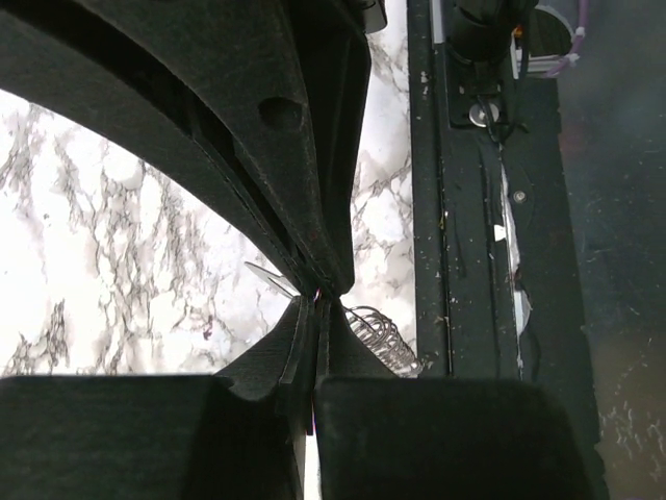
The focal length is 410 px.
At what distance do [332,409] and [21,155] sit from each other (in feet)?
2.011

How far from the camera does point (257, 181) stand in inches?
3.70

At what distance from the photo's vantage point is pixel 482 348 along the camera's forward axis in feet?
1.258

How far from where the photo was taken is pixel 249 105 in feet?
0.230

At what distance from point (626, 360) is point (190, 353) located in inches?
16.22

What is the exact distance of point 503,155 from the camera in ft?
1.389

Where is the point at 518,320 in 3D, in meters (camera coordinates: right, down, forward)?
(0.172, 0.061, 0.383)

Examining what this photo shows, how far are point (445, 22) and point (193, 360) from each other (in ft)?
1.512

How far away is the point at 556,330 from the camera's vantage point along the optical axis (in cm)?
37.7

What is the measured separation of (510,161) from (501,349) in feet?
0.626

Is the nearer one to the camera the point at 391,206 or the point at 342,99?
the point at 342,99

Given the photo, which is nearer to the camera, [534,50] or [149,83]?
[149,83]

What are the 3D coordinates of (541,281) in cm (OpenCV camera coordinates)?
(19.7, 2.6, 38.9)

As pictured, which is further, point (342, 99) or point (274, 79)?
point (342, 99)

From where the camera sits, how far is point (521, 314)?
384mm

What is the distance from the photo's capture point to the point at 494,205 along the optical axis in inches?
16.28

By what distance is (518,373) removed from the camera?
373 mm
